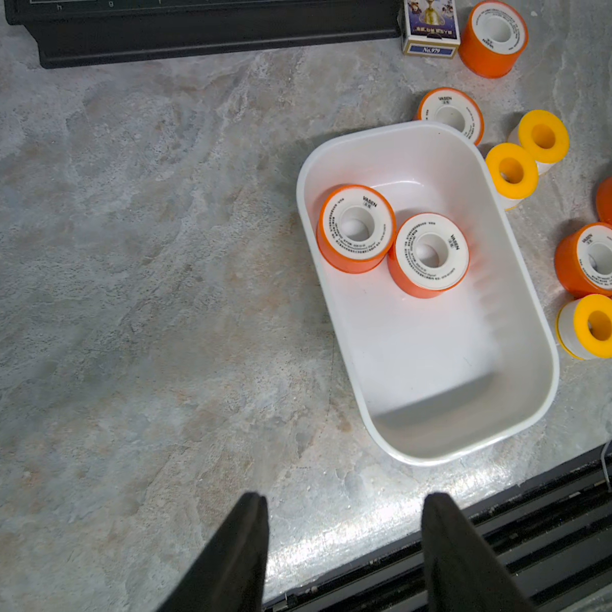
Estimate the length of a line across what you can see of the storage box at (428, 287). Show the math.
True span ≈ 24.8 cm
Edges: (378, 128), (479, 448)
Span in pixels = √((479 - 378)² + (448 - 128)²) = 336 px
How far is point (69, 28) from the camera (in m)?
0.297
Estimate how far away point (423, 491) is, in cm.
29.6
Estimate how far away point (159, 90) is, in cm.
32.6
